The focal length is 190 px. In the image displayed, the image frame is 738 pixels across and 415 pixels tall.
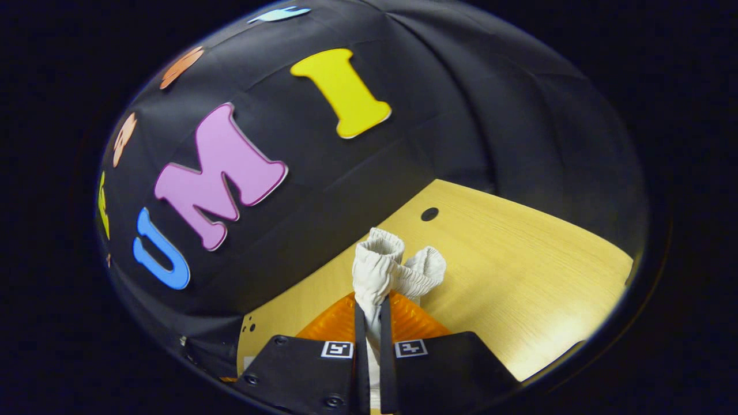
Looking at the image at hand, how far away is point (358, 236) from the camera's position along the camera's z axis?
1.689 ft

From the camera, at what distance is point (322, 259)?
49.6cm
